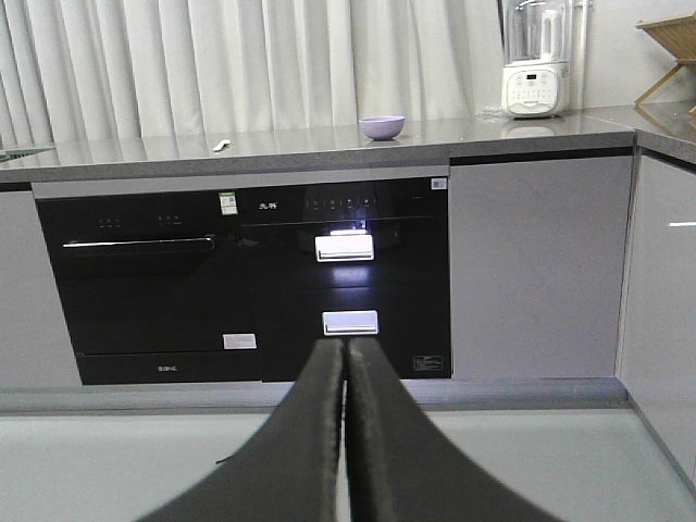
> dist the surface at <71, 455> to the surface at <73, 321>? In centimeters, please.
The distance is about 38.8 cm.
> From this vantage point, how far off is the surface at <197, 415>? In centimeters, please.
Roughly 173.6 cm.
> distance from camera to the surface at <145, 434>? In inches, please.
Approximately 65.3 in.
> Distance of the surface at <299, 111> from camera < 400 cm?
yes
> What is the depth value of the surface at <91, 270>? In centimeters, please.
Somewhere near 160.3 cm.
